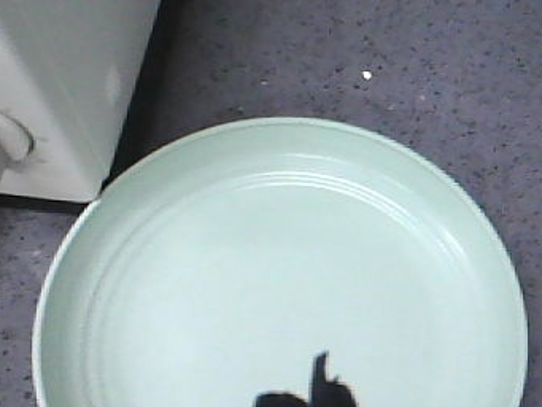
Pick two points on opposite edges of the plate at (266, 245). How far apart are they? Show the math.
Physical size ~ 19.5 cm
Edge pixels: (33, 353), (521, 299)
Apparent size = sqrt((521 - 33)**2 + (353 - 299)**2) = 491 px
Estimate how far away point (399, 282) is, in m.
0.343
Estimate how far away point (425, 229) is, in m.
0.347
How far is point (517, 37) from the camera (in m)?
0.411
